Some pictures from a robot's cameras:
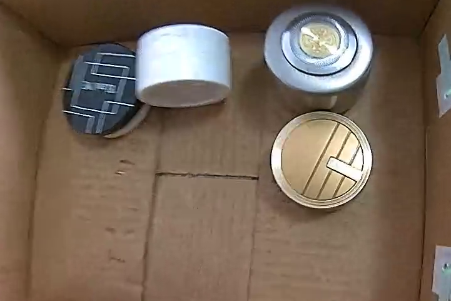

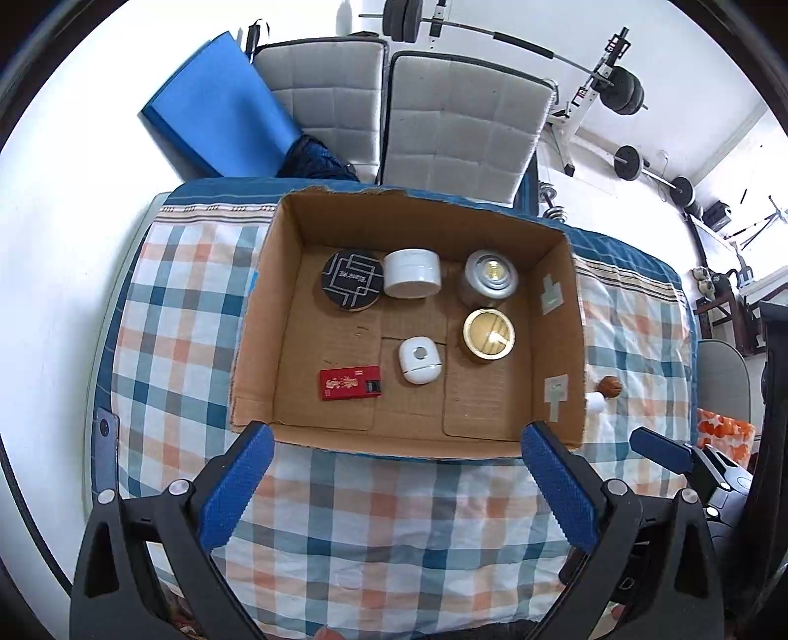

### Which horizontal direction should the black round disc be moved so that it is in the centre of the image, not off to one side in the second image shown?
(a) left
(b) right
(a)

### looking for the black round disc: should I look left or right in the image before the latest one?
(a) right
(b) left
(b)

